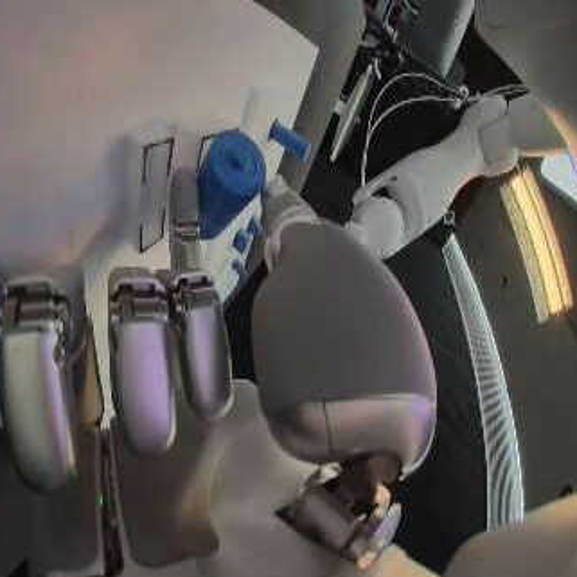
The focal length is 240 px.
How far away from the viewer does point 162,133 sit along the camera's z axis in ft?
0.34

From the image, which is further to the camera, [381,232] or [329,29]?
[381,232]

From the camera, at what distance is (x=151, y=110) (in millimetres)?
88

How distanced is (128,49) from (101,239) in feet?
0.25

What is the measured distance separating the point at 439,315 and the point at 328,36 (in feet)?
7.07

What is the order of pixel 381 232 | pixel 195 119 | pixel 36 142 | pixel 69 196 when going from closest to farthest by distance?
1. pixel 36 142
2. pixel 69 196
3. pixel 195 119
4. pixel 381 232

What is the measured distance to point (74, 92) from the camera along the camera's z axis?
4.9 centimetres

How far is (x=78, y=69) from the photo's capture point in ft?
0.15

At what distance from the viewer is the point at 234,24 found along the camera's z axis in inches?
4.16

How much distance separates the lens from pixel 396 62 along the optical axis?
640 mm

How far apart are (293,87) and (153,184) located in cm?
20.9

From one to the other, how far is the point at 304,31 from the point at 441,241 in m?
3.27

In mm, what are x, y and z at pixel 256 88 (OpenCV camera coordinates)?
(-21, -127, 166)

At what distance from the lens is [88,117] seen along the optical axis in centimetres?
6.0

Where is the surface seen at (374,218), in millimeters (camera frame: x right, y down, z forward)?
(136, -82, 363)

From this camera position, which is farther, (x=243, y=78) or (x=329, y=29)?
(x=329, y=29)

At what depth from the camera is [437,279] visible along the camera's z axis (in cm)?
233.5

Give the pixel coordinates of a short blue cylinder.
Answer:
(232, 173)
